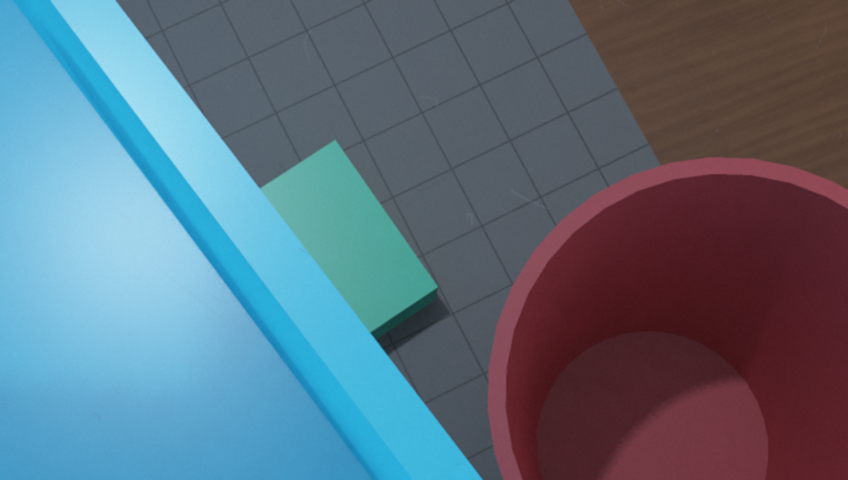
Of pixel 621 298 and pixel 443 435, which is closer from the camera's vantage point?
pixel 443 435

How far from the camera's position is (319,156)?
1.132ft

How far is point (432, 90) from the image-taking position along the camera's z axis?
0.363m

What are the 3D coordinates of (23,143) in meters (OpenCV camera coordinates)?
(-0.095, -0.023, 0.356)

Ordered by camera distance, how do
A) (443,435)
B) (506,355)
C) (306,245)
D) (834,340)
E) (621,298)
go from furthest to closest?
(306,245) > (621,298) > (834,340) > (506,355) > (443,435)

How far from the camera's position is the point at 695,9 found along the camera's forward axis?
52.21 inches

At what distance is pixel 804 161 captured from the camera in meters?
1.295

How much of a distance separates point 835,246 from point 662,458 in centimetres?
8.5

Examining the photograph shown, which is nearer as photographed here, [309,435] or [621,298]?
[621,298]

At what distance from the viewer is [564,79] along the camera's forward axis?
1.195 feet

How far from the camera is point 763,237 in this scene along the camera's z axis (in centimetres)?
28.4

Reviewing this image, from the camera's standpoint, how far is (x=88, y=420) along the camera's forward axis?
13.44 inches

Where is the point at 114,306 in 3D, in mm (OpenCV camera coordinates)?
(-72, 15, 348)

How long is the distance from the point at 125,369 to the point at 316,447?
0.048m

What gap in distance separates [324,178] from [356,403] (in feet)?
0.564

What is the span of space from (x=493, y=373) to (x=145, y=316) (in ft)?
0.397

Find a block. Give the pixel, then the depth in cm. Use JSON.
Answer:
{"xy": [352, 239], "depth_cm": 34.1}

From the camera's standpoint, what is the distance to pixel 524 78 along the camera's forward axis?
36.4 centimetres
